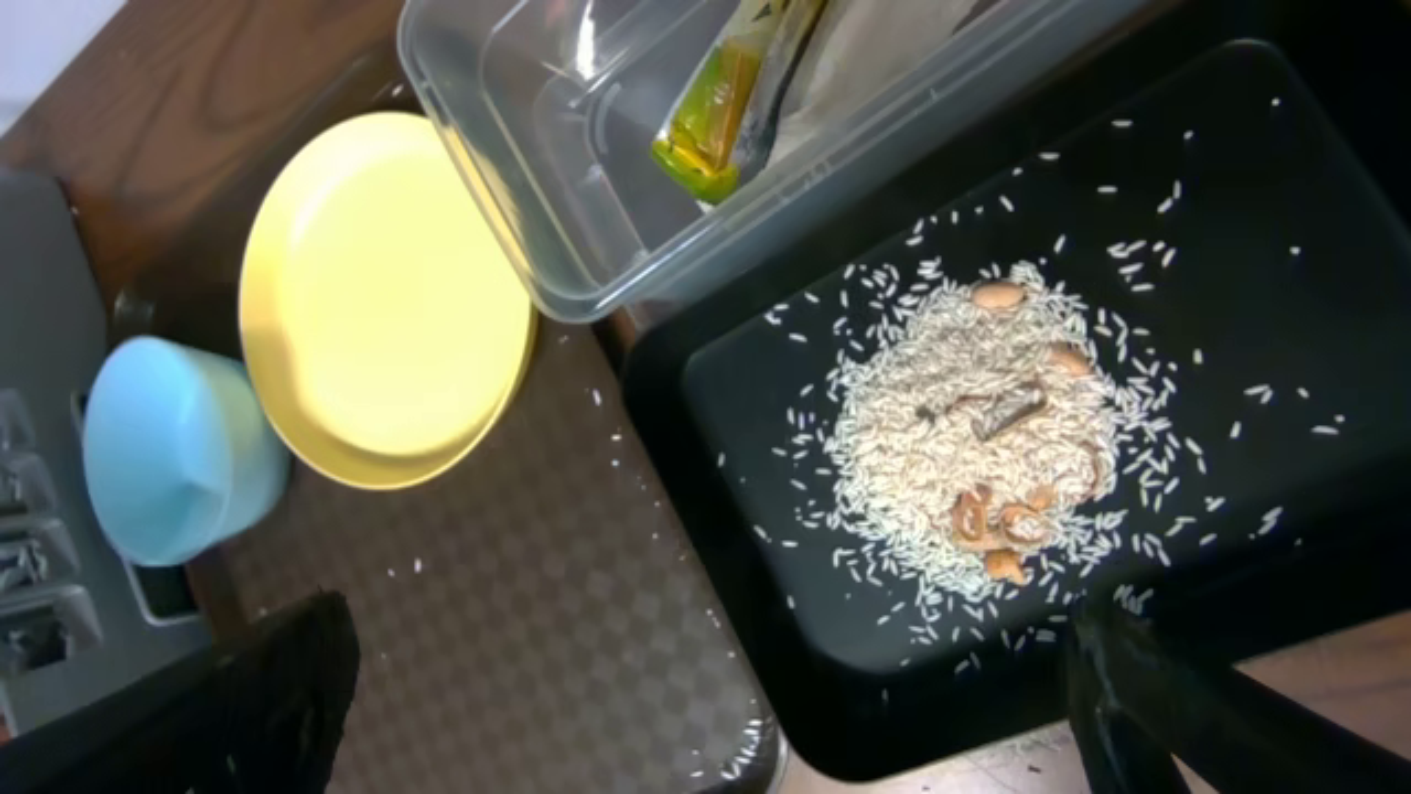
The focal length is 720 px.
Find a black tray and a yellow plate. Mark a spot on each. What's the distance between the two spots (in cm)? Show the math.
Black tray: pixel (1295, 318), depth ≈ 23.6 cm
Yellow plate: pixel (384, 301), depth ≈ 37.2 cm
Difference across the image ≈ 36.3 cm
Depth difference = 37.2 - 23.6 = 13.6 cm
Distance = √(difference across the image² + depth difference²) = √(36.3² + 13.6²) = 38.8 cm
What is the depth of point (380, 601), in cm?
38.0
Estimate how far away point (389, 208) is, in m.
0.369
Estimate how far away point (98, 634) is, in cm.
37.8
